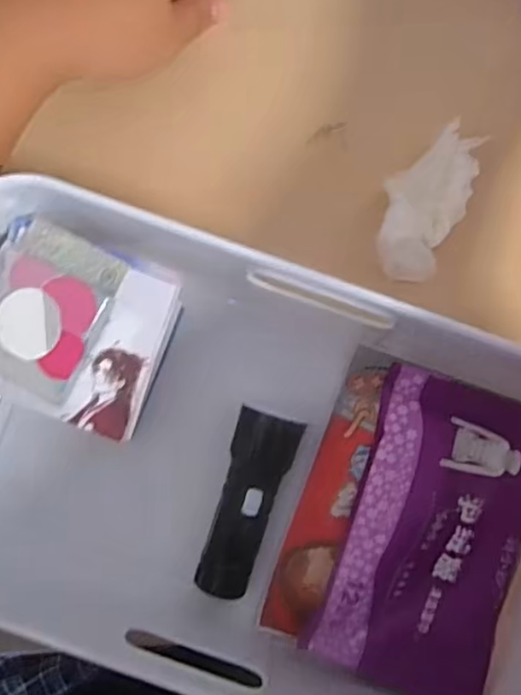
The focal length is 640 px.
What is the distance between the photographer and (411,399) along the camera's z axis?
0.315 metres

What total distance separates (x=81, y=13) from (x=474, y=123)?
0.651 feet

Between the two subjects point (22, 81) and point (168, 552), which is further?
point (168, 552)

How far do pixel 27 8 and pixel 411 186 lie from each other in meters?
0.183

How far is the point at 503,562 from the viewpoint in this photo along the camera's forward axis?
0.300 metres

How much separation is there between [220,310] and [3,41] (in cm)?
14.7

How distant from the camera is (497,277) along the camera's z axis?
1.109 feet

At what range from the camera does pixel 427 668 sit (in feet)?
0.982

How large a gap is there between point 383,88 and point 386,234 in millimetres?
88

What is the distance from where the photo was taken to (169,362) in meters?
0.336

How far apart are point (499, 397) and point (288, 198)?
0.485 feet

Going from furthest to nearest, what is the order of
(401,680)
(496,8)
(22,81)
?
1. (496,8)
2. (401,680)
3. (22,81)

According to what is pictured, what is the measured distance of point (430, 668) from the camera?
29.9 centimetres

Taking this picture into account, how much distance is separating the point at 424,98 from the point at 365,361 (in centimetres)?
14.1

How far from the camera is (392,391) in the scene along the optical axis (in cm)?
31.7

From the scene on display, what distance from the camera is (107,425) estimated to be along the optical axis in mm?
288

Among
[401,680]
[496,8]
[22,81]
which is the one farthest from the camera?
[496,8]

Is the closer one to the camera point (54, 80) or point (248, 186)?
point (54, 80)

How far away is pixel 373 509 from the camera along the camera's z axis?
30.4cm

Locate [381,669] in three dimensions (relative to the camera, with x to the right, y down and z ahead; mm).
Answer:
(60, 158, 301)

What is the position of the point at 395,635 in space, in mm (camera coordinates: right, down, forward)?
(66, 141, 301)

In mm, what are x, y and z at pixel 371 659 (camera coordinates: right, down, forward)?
(54, 153, 301)

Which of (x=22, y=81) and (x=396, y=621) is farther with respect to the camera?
(x=396, y=621)
